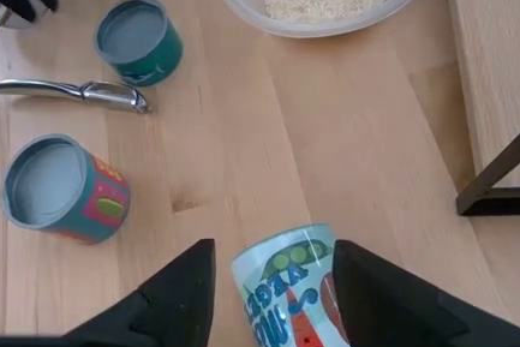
[request] Is the green-labelled can seen at (137, 40) to the gripper's left or to its right?
[reply] Left
[request] Robot, how far forward along the gripper's axis is the carrot-and-pea can seen at (281, 269) from your fingertips? Roughly is fine.
[reply] 72 millimetres
[request] How far must I push the gripper forward so the fingertips line up with the green-labelled can seen at (137, 40)? Roughly is fine.
[reply] 235 millimetres
[request] To get my fingers lined up with the carrot-and-pea can seen at (281, 269), which way and how far do I move sideways? Roughly is fine.
[reply] 9 millimetres to the right
[request] Does the hand have to go higher or lower in its camera image to point at the green-labelled can seen at (137, 40)?
[reply] Up
[request] To have my jaws aim straight at the carrot-and-pea can seen at (281, 269), which way in my camera view: up or down?
[reply] Down
